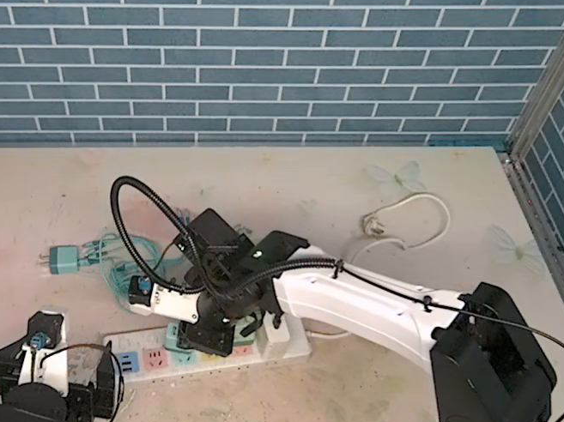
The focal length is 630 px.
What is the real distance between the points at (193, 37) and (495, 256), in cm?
64.1
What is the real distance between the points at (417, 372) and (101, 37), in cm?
74.4
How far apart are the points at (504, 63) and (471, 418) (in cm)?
82.3
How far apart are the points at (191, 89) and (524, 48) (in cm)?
59.3
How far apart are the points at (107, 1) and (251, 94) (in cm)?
31.8
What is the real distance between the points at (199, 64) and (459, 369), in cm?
76.9
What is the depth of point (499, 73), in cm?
115.5
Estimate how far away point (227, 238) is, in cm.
73.1
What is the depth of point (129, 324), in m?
0.989
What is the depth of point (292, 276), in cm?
62.8
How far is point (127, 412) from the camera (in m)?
0.904
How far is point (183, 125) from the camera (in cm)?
124.4
